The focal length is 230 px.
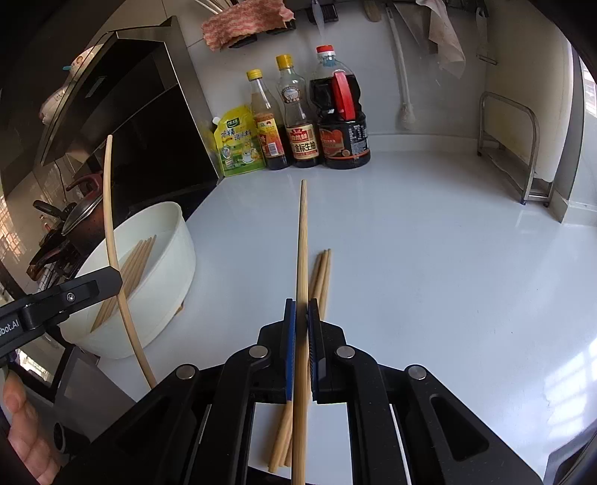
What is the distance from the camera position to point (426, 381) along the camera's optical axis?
0.191ft

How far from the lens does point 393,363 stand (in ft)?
0.56

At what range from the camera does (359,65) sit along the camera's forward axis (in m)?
0.35

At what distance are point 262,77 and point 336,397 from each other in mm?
577

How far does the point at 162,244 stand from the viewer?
359 mm

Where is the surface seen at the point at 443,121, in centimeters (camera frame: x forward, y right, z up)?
(37.9, 32.6, 30.3)

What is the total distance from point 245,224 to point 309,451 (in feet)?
1.10

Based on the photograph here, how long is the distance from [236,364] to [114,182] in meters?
0.58

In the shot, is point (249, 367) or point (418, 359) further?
point (418, 359)

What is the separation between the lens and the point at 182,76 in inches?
14.50

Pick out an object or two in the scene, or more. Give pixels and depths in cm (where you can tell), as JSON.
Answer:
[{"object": "yellow pouch", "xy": [237, 144], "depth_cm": 52.3}, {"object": "rack", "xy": [511, 149]}]

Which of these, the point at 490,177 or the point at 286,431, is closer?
the point at 286,431

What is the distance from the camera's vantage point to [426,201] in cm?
30.9

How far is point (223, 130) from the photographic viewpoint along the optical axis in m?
0.51

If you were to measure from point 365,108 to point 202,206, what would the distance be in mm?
431

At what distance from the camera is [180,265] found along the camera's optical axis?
0.26 m

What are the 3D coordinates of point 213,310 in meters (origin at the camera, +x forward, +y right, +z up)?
(0.260, -0.105, -0.068)
